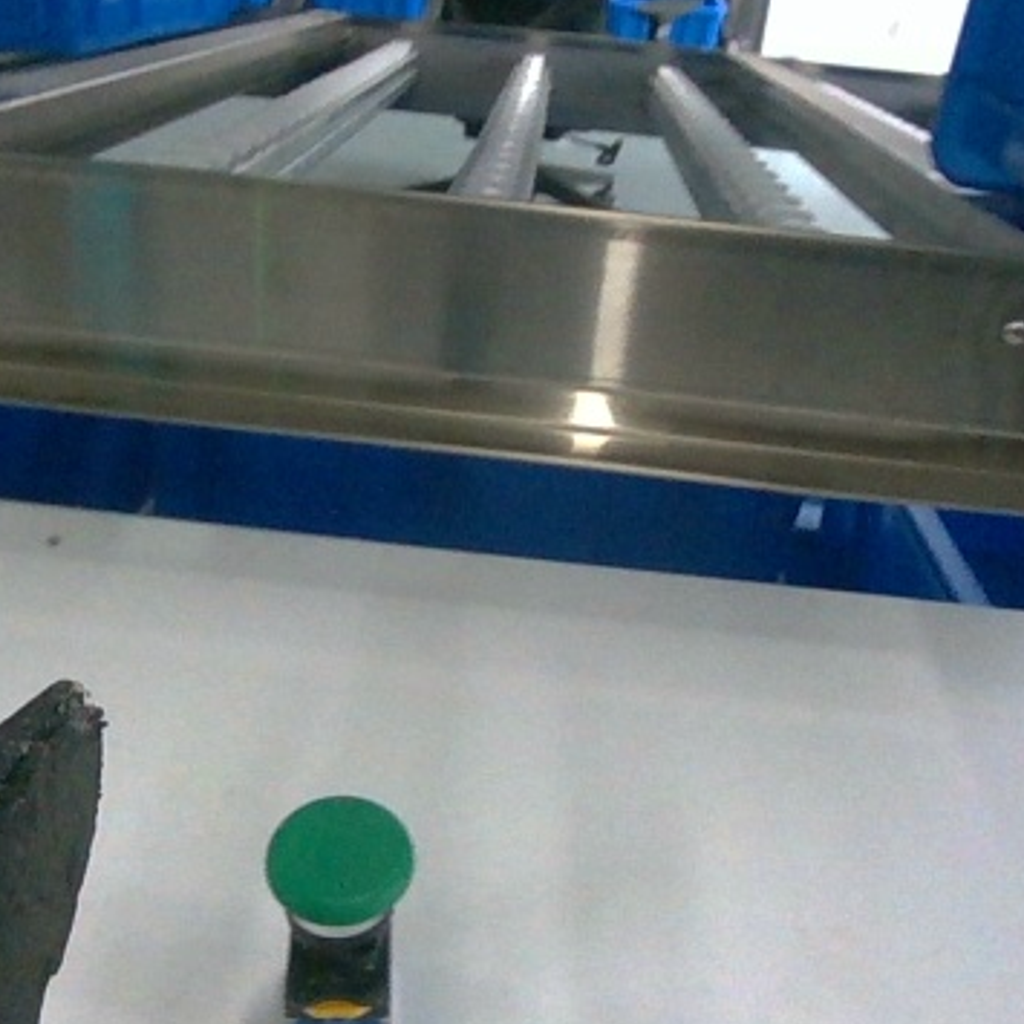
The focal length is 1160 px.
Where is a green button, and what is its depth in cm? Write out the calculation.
Position in the image: (341, 858)
Edges: (266, 861), (413, 861)
Size in pixels = 413 - 266 = 147 px
True size ≈ 3.7 cm
Distance = focal length · true size / size in pixels = 1160 · 3.7 / 147 = 29.2 cm
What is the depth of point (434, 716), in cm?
44.4
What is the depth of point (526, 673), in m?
0.469
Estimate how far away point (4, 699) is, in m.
0.432
